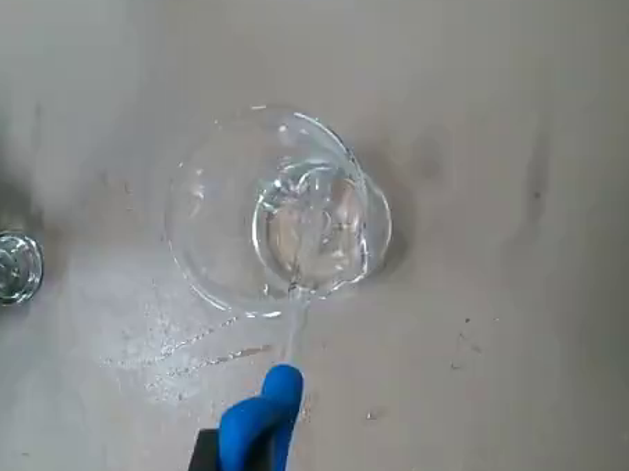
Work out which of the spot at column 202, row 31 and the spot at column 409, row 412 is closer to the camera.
Closer: the spot at column 409, row 412

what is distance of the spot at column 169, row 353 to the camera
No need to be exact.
The camera is 14 inches from the spot at column 169, row 353.

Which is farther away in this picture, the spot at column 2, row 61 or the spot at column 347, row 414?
My answer is the spot at column 2, row 61.

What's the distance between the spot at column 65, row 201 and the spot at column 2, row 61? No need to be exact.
Best guess: 5 inches.

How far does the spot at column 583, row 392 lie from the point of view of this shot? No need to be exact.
I'd estimate 12 inches.

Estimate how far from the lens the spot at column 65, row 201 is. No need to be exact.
That's 16 inches.

